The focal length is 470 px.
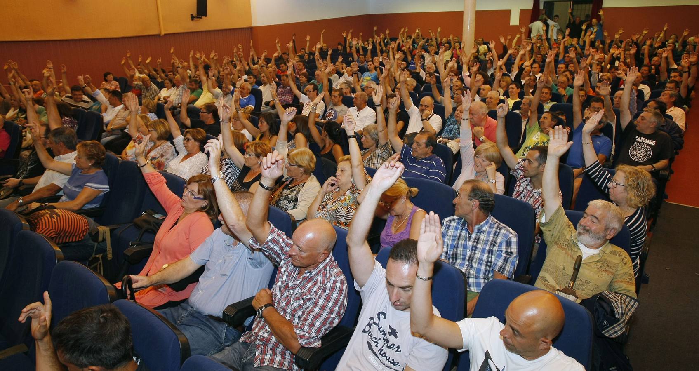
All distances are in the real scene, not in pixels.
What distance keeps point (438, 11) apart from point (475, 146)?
1660cm

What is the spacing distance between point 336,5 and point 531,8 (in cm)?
775

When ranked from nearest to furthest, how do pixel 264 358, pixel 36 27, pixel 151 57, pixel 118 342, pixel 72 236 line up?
1. pixel 118 342
2. pixel 264 358
3. pixel 72 236
4. pixel 36 27
5. pixel 151 57

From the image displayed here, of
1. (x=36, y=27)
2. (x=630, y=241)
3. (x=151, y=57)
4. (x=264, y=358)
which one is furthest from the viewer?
(x=151, y=57)

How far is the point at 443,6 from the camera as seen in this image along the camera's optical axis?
1995 cm

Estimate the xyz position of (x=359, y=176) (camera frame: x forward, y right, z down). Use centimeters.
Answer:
(341, 7, -7)

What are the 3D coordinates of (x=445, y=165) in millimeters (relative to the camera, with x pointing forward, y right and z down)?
(4418, 899, -186)

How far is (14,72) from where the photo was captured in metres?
8.16

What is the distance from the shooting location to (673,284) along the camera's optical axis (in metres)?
3.73

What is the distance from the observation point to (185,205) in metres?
3.04

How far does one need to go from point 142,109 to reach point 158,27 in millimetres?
8335

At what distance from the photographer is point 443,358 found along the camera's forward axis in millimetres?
1911

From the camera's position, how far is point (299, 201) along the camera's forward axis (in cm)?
378

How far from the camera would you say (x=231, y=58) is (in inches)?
619

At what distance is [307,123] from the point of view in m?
5.11

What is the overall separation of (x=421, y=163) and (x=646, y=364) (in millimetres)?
2187

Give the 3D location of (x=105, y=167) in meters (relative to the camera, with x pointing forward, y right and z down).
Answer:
(4.25, -2.19, -0.16)

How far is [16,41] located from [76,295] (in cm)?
1105

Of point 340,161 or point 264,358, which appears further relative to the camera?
point 340,161

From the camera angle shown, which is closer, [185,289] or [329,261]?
[329,261]

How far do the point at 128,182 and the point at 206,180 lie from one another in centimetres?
140

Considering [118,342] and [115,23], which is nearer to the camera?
[118,342]

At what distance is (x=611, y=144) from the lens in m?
4.84
